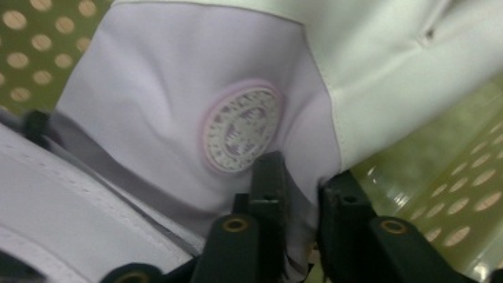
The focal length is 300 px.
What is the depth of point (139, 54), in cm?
8.3
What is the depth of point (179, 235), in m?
0.088
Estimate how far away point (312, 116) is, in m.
0.094
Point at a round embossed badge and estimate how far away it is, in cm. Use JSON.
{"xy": [244, 116], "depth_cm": 9.5}
